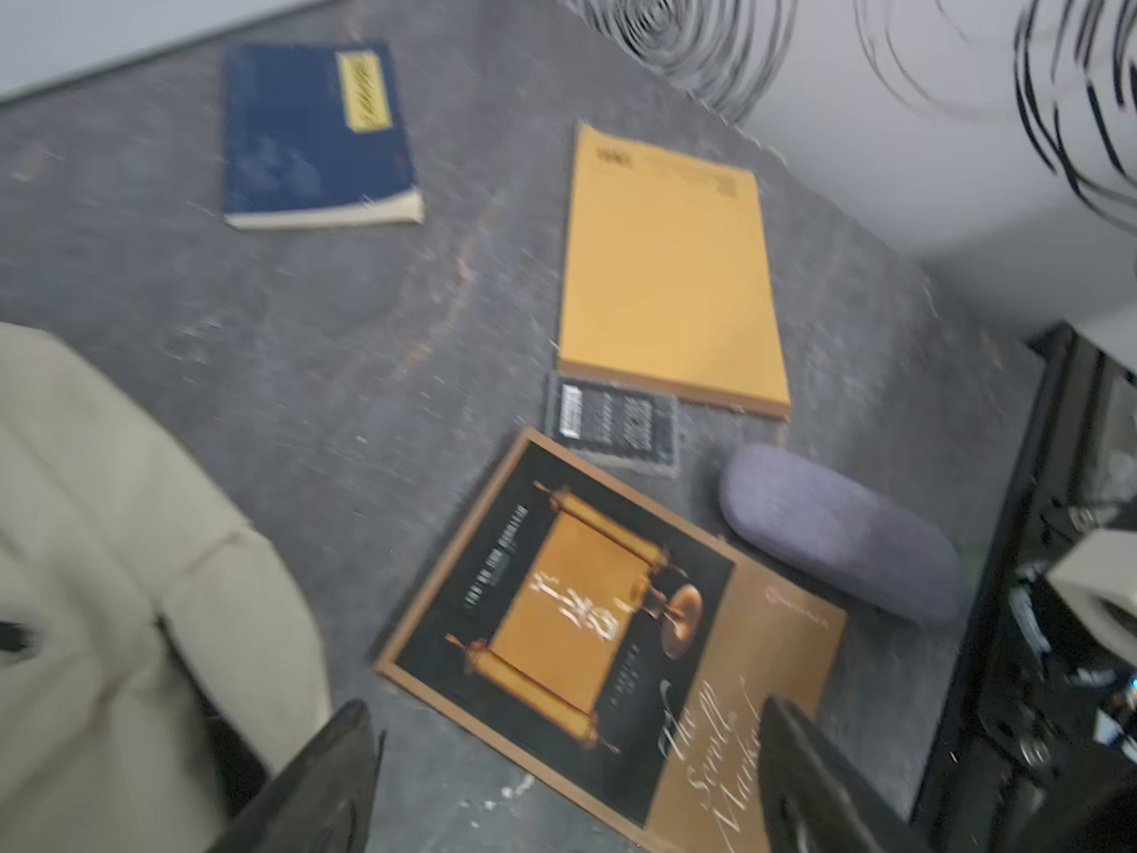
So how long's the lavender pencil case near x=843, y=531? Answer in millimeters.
About 166 millimeters
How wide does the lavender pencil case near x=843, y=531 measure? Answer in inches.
About 2.4 inches
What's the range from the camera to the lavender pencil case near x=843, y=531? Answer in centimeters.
About 33.6 centimeters
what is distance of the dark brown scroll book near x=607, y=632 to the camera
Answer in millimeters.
About 299 millimeters
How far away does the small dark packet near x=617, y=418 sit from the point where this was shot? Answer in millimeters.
About 370 millimeters
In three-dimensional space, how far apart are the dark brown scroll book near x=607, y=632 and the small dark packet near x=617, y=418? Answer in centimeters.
About 12.6 centimeters
